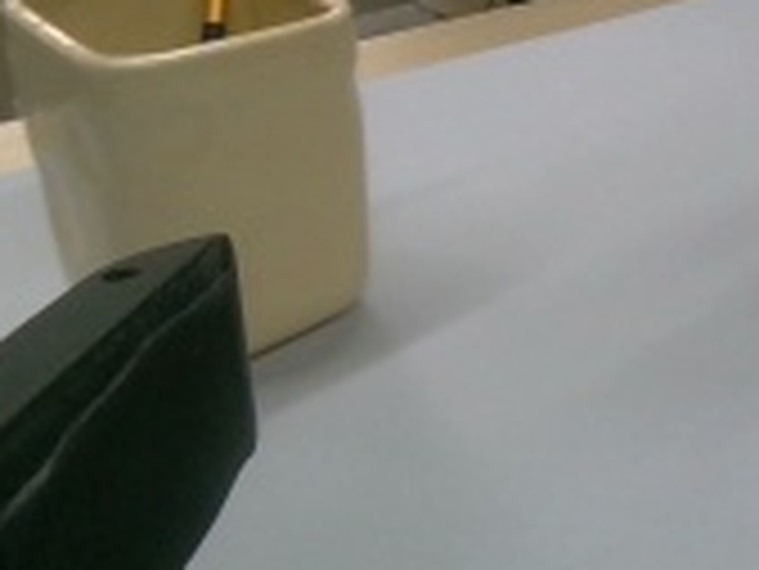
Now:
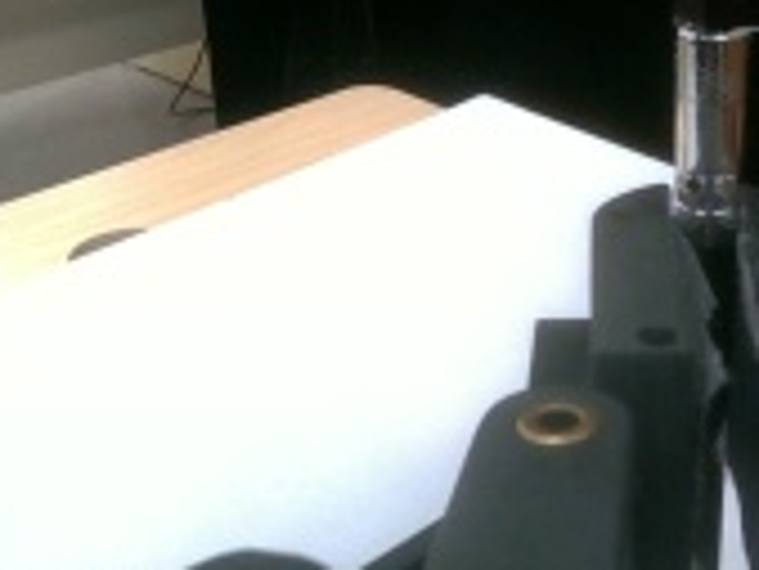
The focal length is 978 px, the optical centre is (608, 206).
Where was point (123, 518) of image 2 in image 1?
[530, 191]
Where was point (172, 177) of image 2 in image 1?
[527, 20]
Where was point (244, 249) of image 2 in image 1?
[593, 57]
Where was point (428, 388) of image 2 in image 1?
[742, 147]
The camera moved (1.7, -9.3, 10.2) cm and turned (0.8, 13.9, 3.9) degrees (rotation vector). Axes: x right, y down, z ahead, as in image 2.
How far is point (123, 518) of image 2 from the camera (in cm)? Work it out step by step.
In image 1: (530, 191)
Lens distortion: small
Without the rotation = (530, 191) rotated by (-0.8, -13.9, -3.9) degrees = (281, 218)
Disparity in y = 218 - 518 = -300 px
Pixels from centre = 218 - 206 = 12 px
Depth = (focal length * move down - pixels from centre * move ahead) / disparity = (978 * (-9.3) - 12 * 10.2) / (-300) = (-9095.4 - 122.4) / (-300) = -9217.8 / (-300) = 30.7 cm
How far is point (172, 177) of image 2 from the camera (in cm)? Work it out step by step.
In image 1: (527, 20)
Lens distortion: small
Without the rotation = (527, 20) rotated by (-0.8, -13.9, -3.9) degrees = (266, 39)
Disparity in y = 39 - 177 = -138 px
Pixels from centre = 39 - 206 = -167 px
Depth = (focal length * move down - pixels from centre * move ahead) / disparity = (978 * (-9.3) - (-167) * 10.2) / (-138) = (-9095.4 - (-1703.4)) / (-138) = -7392 / (-138) = 53.6 cm
